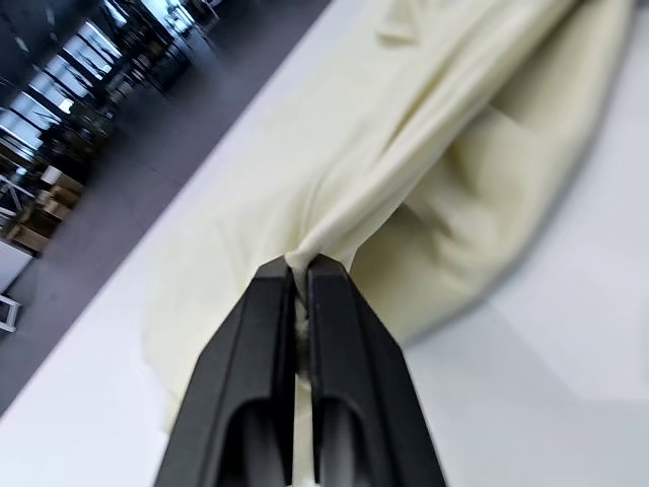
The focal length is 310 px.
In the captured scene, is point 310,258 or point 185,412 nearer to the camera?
point 185,412

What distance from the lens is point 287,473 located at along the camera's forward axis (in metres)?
0.065

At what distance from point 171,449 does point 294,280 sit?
1.71 inches

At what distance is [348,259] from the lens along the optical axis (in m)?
0.104

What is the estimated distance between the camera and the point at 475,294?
11.3 centimetres

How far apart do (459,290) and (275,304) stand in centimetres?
7.7

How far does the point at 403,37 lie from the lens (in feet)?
0.810

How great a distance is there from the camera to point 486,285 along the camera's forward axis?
0.112 meters

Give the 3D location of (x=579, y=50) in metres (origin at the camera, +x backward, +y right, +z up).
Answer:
(-0.135, 0.115, 0.092)

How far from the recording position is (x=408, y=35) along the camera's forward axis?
244mm

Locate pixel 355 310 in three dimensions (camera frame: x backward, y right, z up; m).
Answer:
(-0.067, 0.007, -0.012)

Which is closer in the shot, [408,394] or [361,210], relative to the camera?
[408,394]

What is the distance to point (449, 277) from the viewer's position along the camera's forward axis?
0.385 ft

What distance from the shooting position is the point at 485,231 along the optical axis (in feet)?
0.385

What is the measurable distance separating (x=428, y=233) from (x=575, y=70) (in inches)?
3.84

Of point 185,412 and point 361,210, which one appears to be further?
point 361,210

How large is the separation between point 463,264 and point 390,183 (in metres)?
0.042
